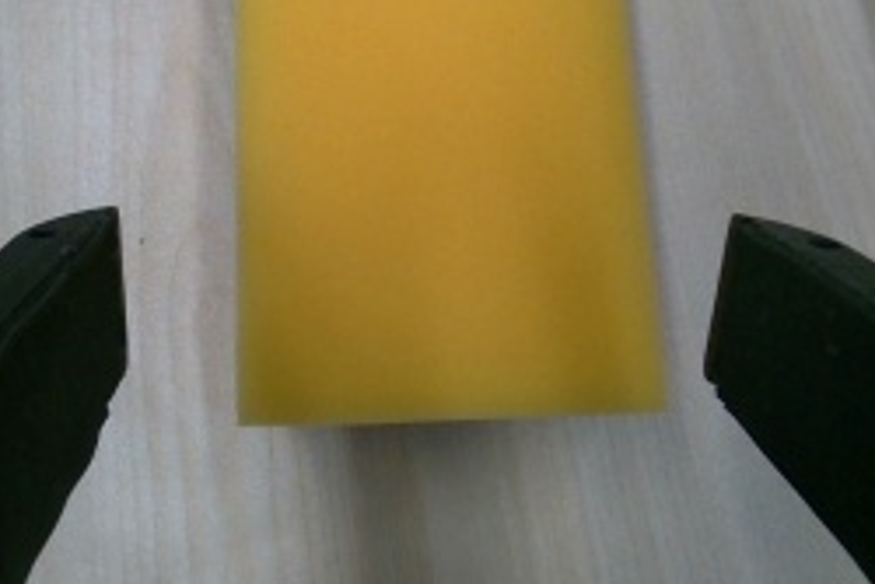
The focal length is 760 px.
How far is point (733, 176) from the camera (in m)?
0.160
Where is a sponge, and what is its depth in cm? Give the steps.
Location: (442, 106)
Edge pixels: (238, 126), (636, 105)
Size in pixels = √((636 − 238)² + (126 − 105)²) = 399 px
Actual size ≈ 6.8 cm
Distance = focal length × actual size / size in pixels = 760 × 6.8 / 399 = 13.0 cm
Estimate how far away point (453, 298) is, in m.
0.125
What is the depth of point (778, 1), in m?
0.165
